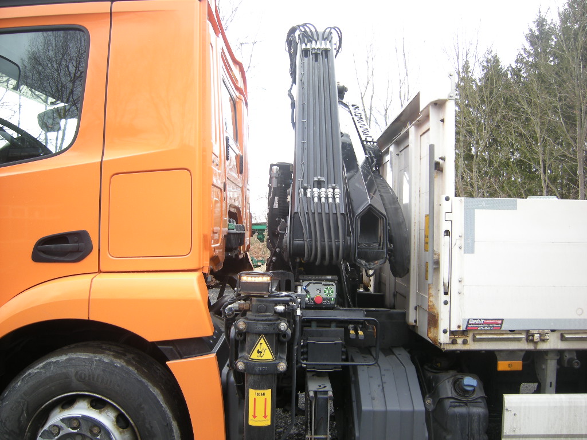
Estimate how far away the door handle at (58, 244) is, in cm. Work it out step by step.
Endpoints: (31, 254), (92, 245)
True span ≈ 30.3 cm
Span in pixels = √((92 − 31)² + (254 − 245)²) = 62 px
Focal length ≈ 470 px
Depth = focal length × true span ÷ span in pixels = 470 × 30.3 ÷ 62 = 229.7 cm
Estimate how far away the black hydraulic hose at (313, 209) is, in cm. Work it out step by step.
Endpoints: (309, 193), (313, 257)
True span ≈ 35.7 cm
Span in pixels = √((313 − 309)² + (257 − 193)²) = 64 px
Depth = focal length × true span ÷ span in pixels = 470 × 35.7 ÷ 64 = 262.2 cm
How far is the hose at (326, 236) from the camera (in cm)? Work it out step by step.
Endpoints: (325, 202), (326, 265)
True span ≈ 35.2 cm
Span in pixels = √((326 − 325)² + (265 − 202)²) = 63 px
Depth = focal length × true span ÷ span in pixels = 470 × 35.2 ÷ 63 = 262.6 cm
